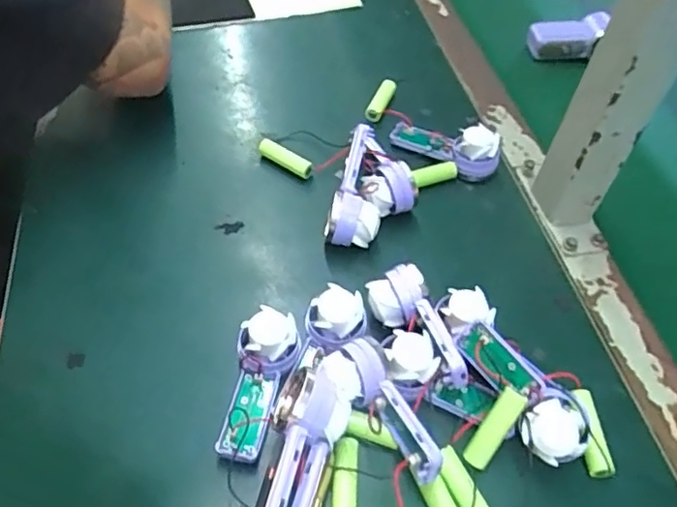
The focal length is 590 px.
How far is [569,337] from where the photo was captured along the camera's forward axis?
0.415 m

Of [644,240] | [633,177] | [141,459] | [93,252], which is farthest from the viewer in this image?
[644,240]

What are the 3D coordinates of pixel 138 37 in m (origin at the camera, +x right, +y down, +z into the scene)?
(-0.160, -0.173, 0.469)

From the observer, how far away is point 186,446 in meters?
0.349

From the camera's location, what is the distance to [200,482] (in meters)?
0.336

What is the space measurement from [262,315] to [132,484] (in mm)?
121

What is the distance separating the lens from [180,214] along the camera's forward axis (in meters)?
0.472

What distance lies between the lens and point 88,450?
345mm

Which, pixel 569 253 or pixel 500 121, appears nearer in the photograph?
pixel 569 253

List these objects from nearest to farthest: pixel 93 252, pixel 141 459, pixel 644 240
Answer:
pixel 141 459, pixel 93 252, pixel 644 240

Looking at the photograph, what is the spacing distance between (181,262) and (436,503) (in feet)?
0.811

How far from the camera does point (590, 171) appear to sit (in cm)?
43.6

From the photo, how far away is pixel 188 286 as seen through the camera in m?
0.435

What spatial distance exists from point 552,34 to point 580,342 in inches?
14.68

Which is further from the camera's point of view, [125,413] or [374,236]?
[374,236]

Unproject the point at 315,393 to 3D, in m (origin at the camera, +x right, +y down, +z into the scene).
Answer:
(-0.013, 0.076, 0.323)

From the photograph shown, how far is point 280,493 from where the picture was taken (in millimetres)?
289

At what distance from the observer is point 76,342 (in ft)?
1.295

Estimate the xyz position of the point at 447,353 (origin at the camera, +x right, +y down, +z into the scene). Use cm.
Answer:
(6.4, 5.9, 35.0)

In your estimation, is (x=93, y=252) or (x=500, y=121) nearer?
(x=93, y=252)

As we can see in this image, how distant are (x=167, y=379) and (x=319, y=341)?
102 millimetres

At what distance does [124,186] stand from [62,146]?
9.9 cm

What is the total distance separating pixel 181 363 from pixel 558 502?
245 millimetres
